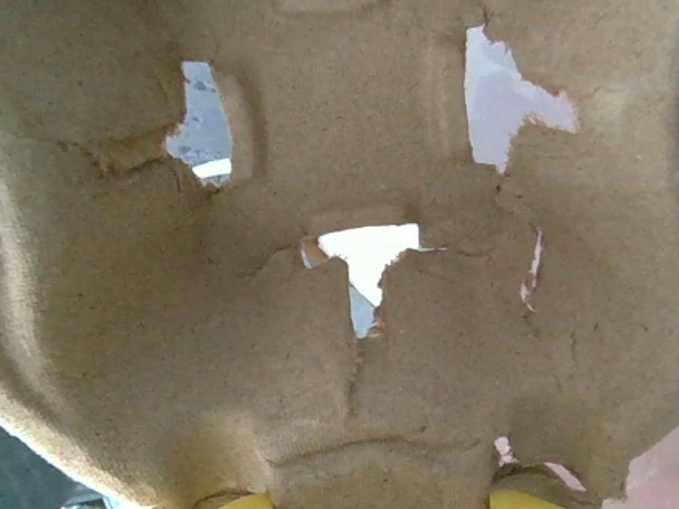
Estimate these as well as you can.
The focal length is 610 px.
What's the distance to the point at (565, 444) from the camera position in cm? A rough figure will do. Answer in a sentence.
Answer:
The z-distance from the camera to the point at (565, 444) is 9 centimetres.
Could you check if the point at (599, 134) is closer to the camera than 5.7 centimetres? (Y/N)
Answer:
N
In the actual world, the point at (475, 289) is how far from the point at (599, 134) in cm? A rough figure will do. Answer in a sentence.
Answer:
The segment joining the point at (475, 289) and the point at (599, 134) has a length of 3 centimetres.
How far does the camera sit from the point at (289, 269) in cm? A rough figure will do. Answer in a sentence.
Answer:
Relative to the camera, the point at (289, 269) sits at a depth of 10 centimetres.
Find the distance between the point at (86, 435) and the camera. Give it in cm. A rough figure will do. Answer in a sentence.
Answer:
The point at (86, 435) lies at roughly 8 centimetres from the camera.
